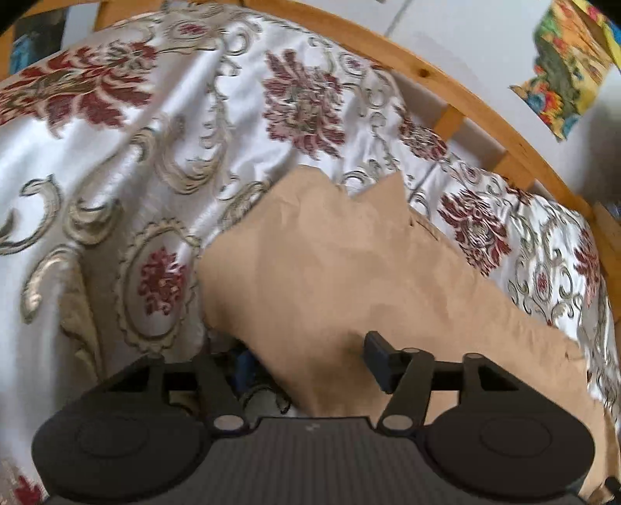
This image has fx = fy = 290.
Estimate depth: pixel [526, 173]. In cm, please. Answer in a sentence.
The camera is separated from pixel [526, 173] by 54.1 cm.
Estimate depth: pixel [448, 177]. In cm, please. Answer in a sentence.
The camera is separated from pixel [448, 177] by 45.3 cm.
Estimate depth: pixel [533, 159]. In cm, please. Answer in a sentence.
The camera is separated from pixel [533, 159] by 50.8 cm.
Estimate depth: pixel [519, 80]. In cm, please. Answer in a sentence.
The camera is separated from pixel [519, 80] by 44.4 cm.
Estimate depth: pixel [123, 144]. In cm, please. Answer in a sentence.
The camera is separated from pixel [123, 144] by 12.2 cm.
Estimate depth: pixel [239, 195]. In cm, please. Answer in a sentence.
The camera is separated from pixel [239, 195] by 21.4 cm.
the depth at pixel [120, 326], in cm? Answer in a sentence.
Seen from the camera, pixel [120, 326] lies at a depth of 11.8 cm.
